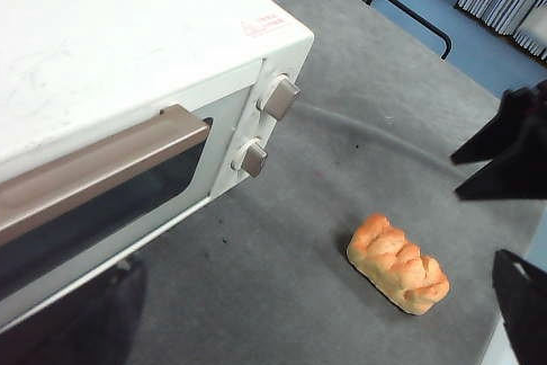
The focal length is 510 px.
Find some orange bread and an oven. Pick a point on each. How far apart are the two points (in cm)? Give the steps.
Orange bread: pixel (397, 264), depth ~ 49.2 cm
Oven: pixel (100, 43), depth ~ 29.7 cm
Gap across the image ~ 26.6 cm
Depth gap = 49.2 - 29.7 = 19.5 cm
Distance = sqrt(gap across the image**2 + depth gap**2) = sqrt(26.6**2 + 19.5**2) = 33.0 cm
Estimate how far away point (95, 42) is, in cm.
29.5
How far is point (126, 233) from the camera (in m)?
0.390
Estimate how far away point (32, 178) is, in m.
0.234
